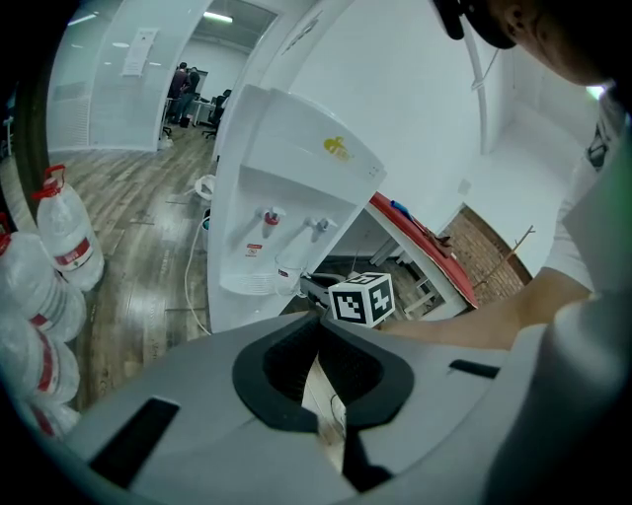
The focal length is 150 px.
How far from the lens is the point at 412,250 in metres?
0.455

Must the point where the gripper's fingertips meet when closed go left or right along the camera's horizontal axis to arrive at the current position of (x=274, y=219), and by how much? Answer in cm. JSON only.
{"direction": "left", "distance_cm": 7.4}

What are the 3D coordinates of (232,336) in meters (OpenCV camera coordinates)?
(-0.044, 0.046, 0.066)

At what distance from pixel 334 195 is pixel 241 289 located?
0.309 meters

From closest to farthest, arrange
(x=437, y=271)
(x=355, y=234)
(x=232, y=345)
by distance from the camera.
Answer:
(x=232, y=345) < (x=437, y=271) < (x=355, y=234)

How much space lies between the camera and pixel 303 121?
149 millimetres

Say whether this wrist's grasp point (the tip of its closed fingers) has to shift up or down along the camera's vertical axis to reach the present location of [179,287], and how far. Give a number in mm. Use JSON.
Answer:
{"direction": "down", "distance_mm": 140}

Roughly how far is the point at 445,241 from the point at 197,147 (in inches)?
136.83

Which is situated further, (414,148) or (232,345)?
(414,148)

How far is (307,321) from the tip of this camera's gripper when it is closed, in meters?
0.021

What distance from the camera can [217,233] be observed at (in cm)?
22.2

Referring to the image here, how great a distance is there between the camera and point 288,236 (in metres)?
0.332

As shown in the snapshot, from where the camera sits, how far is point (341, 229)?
0.352 metres

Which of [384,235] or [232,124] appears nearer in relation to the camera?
[232,124]

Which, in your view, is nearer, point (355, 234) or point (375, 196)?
point (375, 196)

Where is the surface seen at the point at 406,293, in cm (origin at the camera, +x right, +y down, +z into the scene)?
(122.0, 58.2, 180.6)

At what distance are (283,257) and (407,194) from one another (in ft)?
4.019

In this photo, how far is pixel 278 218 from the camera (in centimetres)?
23.0

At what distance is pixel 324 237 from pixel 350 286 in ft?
0.633

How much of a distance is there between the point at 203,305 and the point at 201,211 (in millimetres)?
780

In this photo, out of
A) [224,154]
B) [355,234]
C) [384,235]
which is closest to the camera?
[224,154]

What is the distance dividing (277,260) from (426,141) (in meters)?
1.217

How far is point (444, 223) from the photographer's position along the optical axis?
6.492ft

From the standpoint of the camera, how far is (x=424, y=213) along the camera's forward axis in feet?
4.985

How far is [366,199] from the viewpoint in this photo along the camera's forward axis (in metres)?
0.307

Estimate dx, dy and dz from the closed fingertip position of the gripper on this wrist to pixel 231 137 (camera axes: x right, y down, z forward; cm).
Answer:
(-10.4, -18.2, 2.1)

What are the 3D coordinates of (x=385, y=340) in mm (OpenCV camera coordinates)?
(37, 48, 69)
